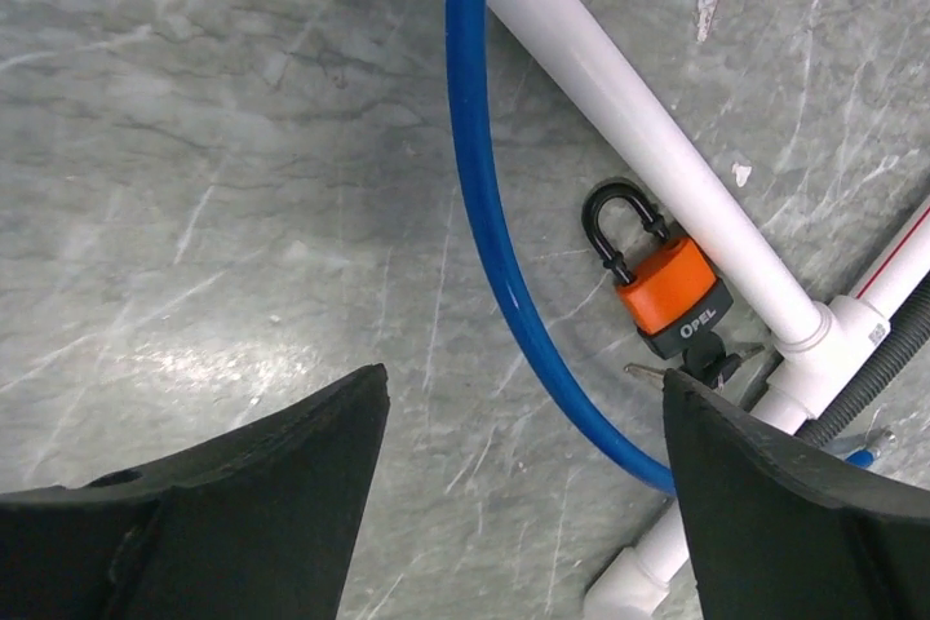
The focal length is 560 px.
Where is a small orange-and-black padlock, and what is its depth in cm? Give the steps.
Position in the image: (674, 296)
Endpoints: (597, 188), (699, 333)
Size in the image = √((699 - 597)² + (333 - 188)²) = 177 px
Real size ≈ 8.3 cm
Distance from the camera = focal length × real size / size in the image = 560 × 8.3 / 177 = 26.3 cm
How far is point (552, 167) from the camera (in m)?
0.237
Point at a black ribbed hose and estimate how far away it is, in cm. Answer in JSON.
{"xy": [929, 304], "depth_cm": 33.1}
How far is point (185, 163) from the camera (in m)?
0.190
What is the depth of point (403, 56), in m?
0.203
